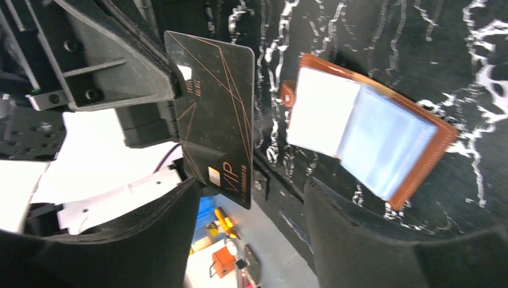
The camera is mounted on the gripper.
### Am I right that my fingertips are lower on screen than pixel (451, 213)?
No.

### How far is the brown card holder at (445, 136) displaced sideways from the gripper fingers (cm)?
14.7 cm to the right.

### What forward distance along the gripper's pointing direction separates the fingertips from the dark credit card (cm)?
Around 1.3 cm.

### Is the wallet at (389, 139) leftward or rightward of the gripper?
Right.

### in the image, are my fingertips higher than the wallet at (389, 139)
No.

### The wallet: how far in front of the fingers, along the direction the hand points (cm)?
Around 7.1 cm.

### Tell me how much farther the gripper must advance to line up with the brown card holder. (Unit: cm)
Around 4.7 cm.

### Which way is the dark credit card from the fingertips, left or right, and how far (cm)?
1.7 cm to the left.

